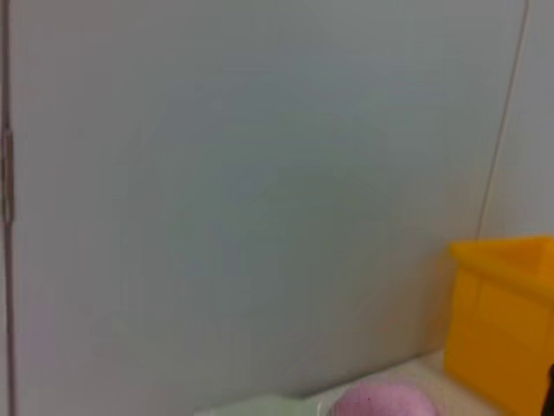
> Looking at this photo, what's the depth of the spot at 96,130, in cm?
Roughly 27.1 centimeters.
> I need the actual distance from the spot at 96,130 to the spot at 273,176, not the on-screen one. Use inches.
It comes to 4.5 inches.
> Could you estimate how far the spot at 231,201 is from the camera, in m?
0.327 meters, roughly.
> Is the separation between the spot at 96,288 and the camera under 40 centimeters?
Yes
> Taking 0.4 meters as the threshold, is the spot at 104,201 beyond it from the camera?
No
